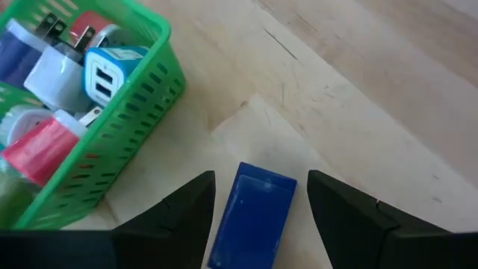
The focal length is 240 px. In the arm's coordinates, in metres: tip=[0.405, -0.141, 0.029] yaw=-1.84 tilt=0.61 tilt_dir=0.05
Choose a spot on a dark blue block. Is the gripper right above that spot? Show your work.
Dark blue block: pixel (254, 217)
Spot straight below the gripper: (269, 181)
Error right in the image ≈ -0.008 m
Error up in the image ≈ -0.019 m
Image right, in the arm's axes = (cos(yaw), sin(yaw)) = (cos(-1.84), sin(-1.84)) = (-0.266, -0.964)
Image up, in the arm's axes = (-sin(yaw), cos(yaw)) = (0.964, -0.266)
Move = error right × image right + error up × image up = -0.008 × (-0.266, -0.964) + (-0.019) × (0.964, -0.266) = (-0.016, 0.013) m
New position = tip + move = (0.405, -0.141) + (-0.016, 0.013) = (0.389, -0.128) m
Distance to move = √((-0.016)² + 0.013²) = 0.021 m
Lined up (within 0.02 m)? 0.021 ≥ 0.02, so no
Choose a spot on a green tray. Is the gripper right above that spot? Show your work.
Green tray: pixel (128, 112)
Spot straight below the gripper: (269, 181)
Error right in the image ≈ -0.076 m
Error up in the image ≈ 0.037 m
Image right, in the arm's axes = (cos(yaw), sin(yaw)) = (cos(-1.84), sin(-1.84)) = (-0.266, -0.964)
Image up, in the arm's axes = (-sin(yaw), cos(yaw)) = (0.964, -0.266)
Move = error right × image right + error up × image up = -0.076 × (-0.266, -0.964) + 0.037 × (0.964, -0.266) = (0.056, 0.063) m
New position = tip + move = (0.405, -0.141) + (0.056, 0.063) = (0.461, -0.078) m
Distance to move = √(0.056² + 0.063²) = 0.084 m
Lined up (within 0.02 m)? 0.084 ≥ 0.02, so no
